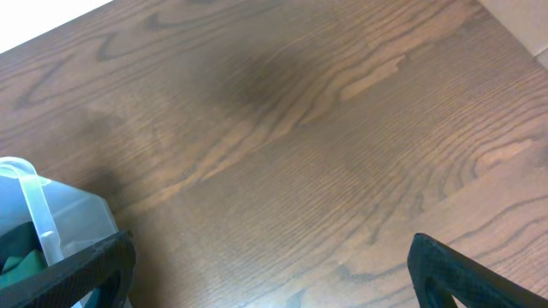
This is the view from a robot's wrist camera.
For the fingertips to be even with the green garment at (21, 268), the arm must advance 3.3 inches.
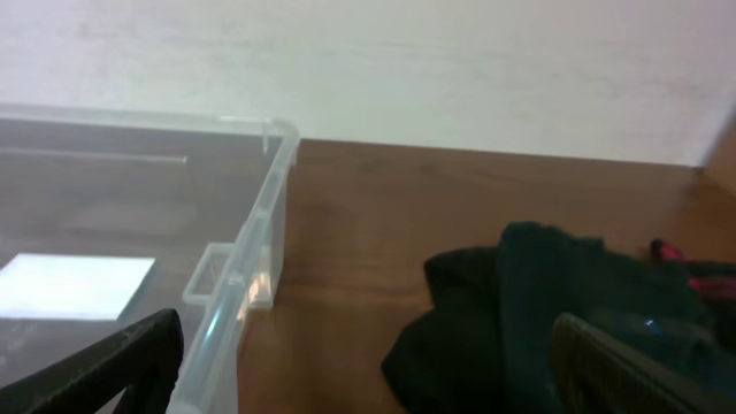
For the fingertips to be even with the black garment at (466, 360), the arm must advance 4.6 inches.
